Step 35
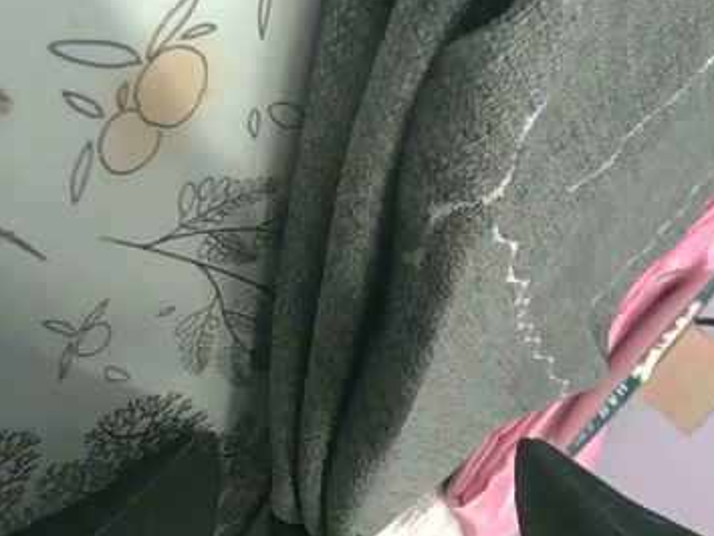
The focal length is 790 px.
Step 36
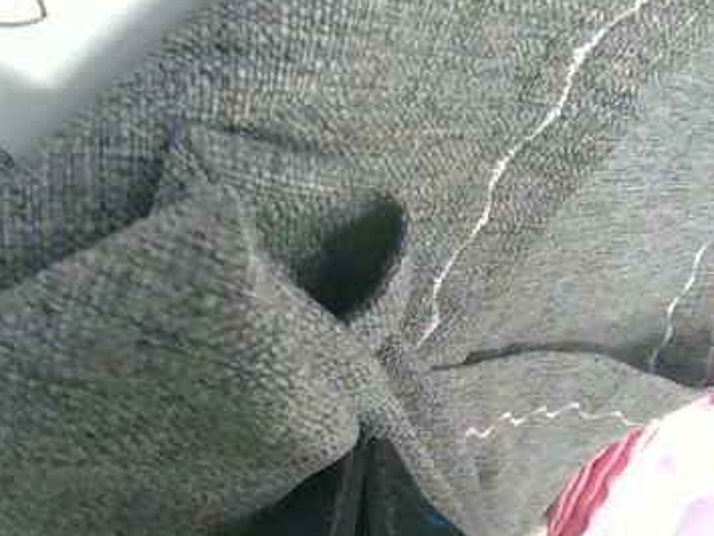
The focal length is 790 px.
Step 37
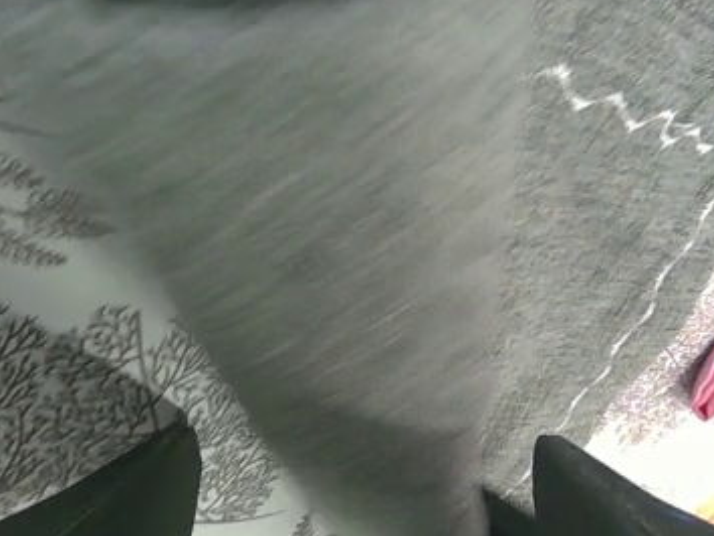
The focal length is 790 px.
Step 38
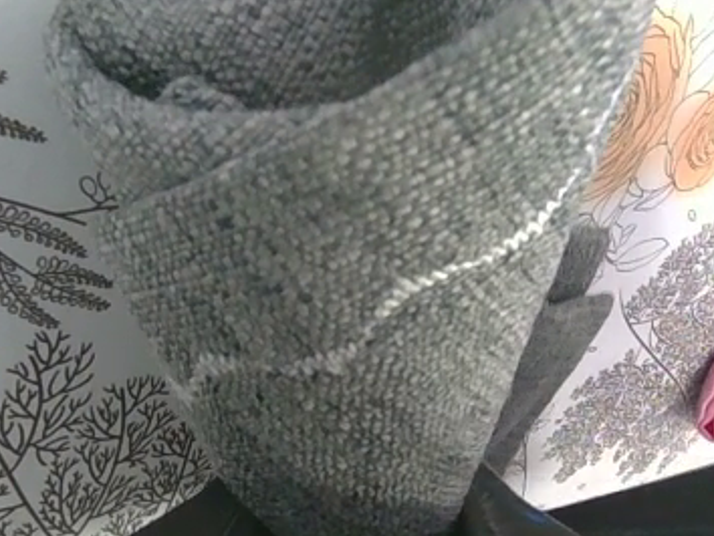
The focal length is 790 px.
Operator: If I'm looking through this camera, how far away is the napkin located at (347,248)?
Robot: From the look of it, the napkin located at (347,248) is 78 mm from the camera.
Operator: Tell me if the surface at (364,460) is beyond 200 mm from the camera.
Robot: nope
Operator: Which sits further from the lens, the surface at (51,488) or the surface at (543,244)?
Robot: Ranking the surface at (543,244) and the surface at (51,488) by depth, the farther comes out as the surface at (51,488).
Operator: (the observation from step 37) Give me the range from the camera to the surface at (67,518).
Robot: From the lens, the surface at (67,518) is about 95 mm away.
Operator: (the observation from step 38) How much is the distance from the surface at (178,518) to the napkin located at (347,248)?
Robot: A string stretched from the surface at (178,518) to the napkin located at (347,248) would measure 43 mm.
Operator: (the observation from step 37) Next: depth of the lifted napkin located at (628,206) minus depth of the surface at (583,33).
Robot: Compared with the surface at (583,33), the lifted napkin located at (628,206) is farther from the lens by 47 mm.
